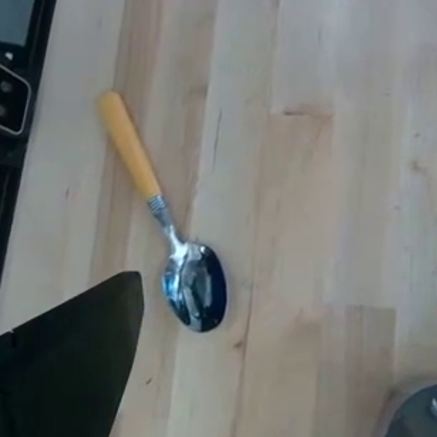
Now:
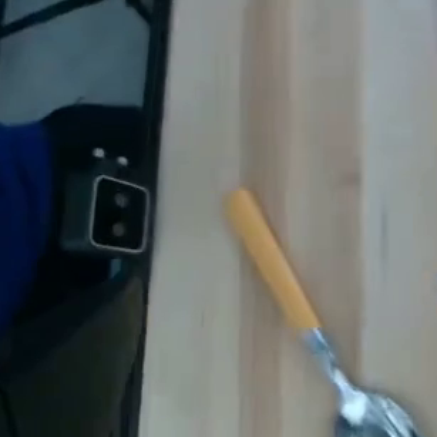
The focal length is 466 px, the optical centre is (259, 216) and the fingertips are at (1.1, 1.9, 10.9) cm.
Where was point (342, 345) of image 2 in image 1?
[177, 209]
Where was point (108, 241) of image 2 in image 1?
out of view
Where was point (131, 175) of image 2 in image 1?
[16, 70]
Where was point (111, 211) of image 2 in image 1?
out of view
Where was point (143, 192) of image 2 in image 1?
[25, 86]
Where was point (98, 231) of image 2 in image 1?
out of view
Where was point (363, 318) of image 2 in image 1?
[196, 189]
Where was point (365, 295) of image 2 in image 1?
[198, 174]
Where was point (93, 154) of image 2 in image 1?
out of view
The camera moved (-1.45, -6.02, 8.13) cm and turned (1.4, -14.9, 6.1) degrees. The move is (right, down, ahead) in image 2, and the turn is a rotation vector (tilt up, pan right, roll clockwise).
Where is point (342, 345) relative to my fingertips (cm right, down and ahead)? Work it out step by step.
In image 1: (177, 209)
Lens distortion: small
Corrected for the turn = (177, 209) rotated by (-1.4, 14.9, -6.1) degrees = (299, 223)
Disparity in y = 223 − 345 = -122 px
Pixels from centre = 223 − 216 = 7 px
Depth = (focal length × move down − pixels from centre × move ahead) / disparity = (466 × (-6.02) − 7 × 8.13) / (-122) = (-2805.32 − 56.91) / (-122) = -2862.23 / (-122) = 23.5 cm
Right of the camera = (x − centre x) × depth / focal length = (342 − 259) × 23.5 / 466 = 4.2 cm
Down from the camera = (y − centre y) × depth / focal length = (345 − 216) × 23.5 / 466 = 6.5 cm
Offset = (right, down, depth) − fingertips = (4.2, 6.5, 23.5) − (1.1, 1.9, 10.9) = (3.1, 4.6, 12.6) cm
Between the fingers? no
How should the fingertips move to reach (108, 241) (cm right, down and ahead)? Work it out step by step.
In image 1: out of view, so can't triangulate
Depth by eye ≈ 27.2 cm
Right of the camera = (x − centre x) × depth / focal length = (108 − 259) × 27.2 / 466 = -8.8 cm
Down from the camera = (y − centre y) × depth / focal length = (241 − 216) × 27.2 / 466 = 1.5 cm
Offset = (right, down, depth) − fingertips = (-8.8, 1.5, 27.2) − (1.1, 1.9, 10.9) = (-9.9, -0.4, 16.3) cm
Between the fingers? no
